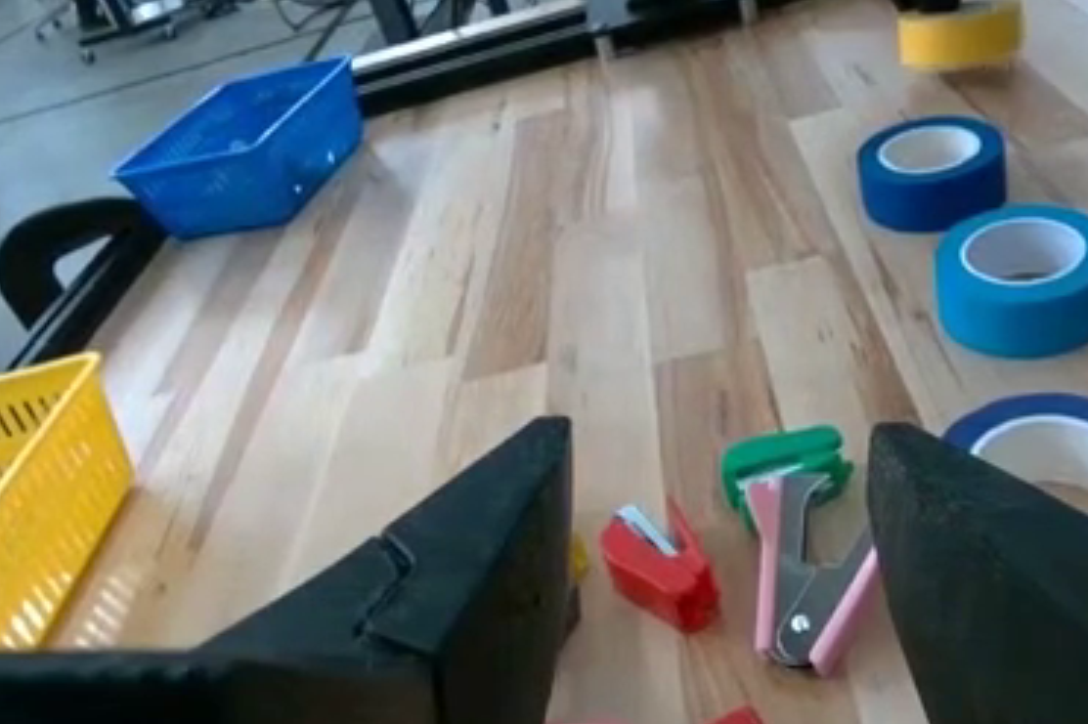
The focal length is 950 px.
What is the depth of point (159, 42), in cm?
481.3
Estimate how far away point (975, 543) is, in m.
0.079
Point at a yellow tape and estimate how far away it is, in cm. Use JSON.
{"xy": [963, 39], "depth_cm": 50.9}
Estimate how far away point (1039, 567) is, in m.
0.071
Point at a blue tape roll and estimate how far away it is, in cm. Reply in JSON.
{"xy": [1054, 438], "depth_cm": 26.7}
